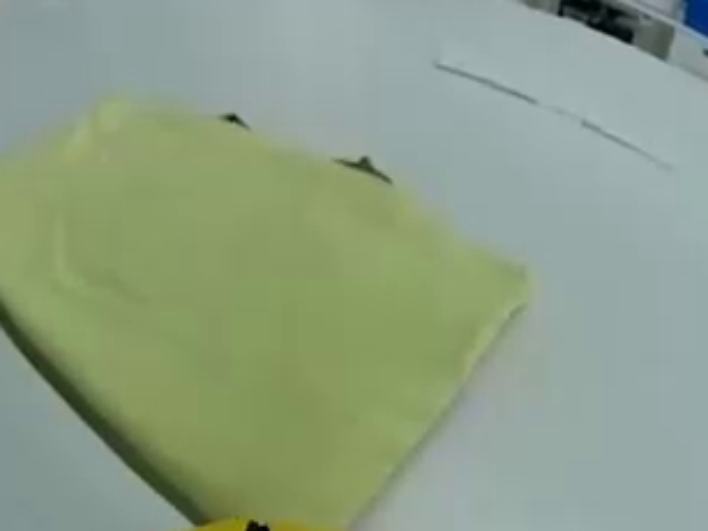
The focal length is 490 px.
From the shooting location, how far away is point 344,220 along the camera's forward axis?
28.4 centimetres

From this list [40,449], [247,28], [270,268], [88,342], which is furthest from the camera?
[247,28]

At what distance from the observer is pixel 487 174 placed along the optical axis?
1.161 ft

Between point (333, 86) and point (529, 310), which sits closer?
point (529, 310)

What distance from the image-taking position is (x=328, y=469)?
0.17 meters

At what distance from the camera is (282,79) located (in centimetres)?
45.6

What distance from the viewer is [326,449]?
0.584ft

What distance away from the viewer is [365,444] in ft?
0.59

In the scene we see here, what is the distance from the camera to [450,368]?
0.696ft

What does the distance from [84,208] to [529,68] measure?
1.773 ft

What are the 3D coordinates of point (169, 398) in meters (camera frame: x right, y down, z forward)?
(-0.075, 0.055, 0.186)

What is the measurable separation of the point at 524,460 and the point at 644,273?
180 mm

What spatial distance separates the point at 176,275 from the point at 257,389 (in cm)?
8.6

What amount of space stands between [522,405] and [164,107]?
361mm

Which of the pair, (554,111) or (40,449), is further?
(554,111)

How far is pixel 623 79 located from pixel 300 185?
60.1cm

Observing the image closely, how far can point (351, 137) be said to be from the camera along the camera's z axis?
1.228 ft

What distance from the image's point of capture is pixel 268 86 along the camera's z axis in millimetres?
442

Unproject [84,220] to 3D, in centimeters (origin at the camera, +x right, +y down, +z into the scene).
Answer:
(-16.7, -3.1, 27.3)

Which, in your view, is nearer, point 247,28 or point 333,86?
point 333,86

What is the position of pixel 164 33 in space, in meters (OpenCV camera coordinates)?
(-0.242, -0.325, 0.580)

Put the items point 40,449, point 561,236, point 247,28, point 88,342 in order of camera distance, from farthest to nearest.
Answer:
point 247,28 → point 561,236 → point 88,342 → point 40,449

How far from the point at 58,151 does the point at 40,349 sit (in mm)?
197
